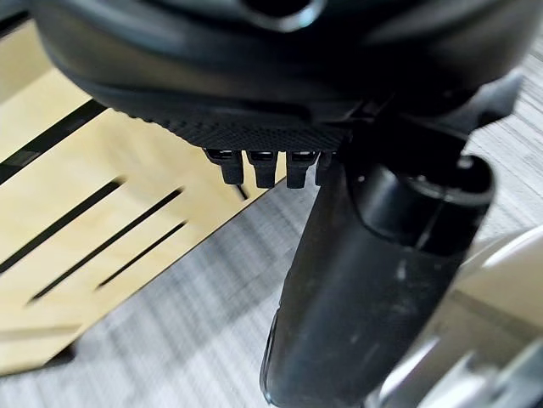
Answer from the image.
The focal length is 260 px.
Need depth of point (194, 274) from the camera.
Answer: 0.659 meters.
how far away is point (293, 320) from the camera in this shot
Answer: 0.076 meters.
Distance of point (499, 388) from the lens?
Answer: 0.155 meters.
Check whether the distance from the camera to point (430, 314) is below 0.1 meters.
Answer: Yep.
